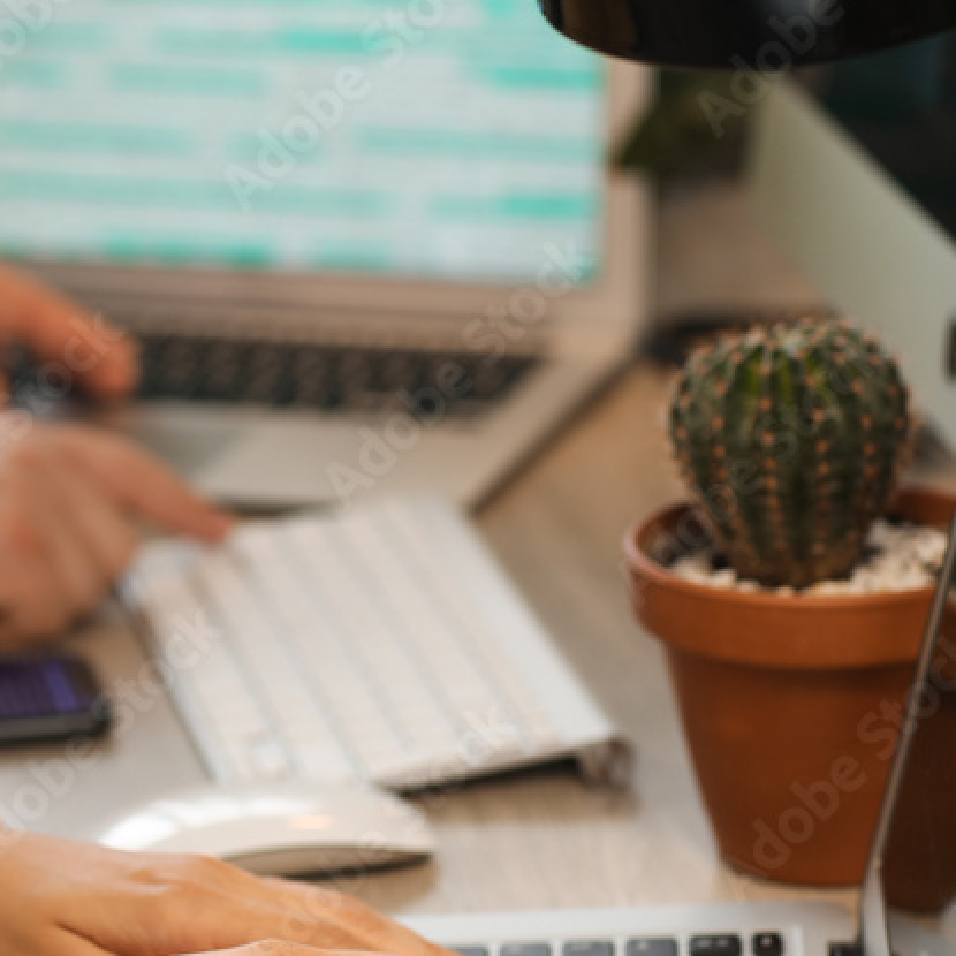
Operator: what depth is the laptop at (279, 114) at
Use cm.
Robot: It's roughly 153 centimeters from the lens.
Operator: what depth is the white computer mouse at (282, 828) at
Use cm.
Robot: It's roughly 108 centimeters from the lens.
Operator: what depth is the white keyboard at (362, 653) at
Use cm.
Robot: It's roughly 122 centimeters from the lens.
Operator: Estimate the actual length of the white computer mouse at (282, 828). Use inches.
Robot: I'd guess 4 inches.
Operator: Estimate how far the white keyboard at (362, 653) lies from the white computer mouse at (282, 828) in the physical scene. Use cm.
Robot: Roughly 15 centimeters in a straight line.
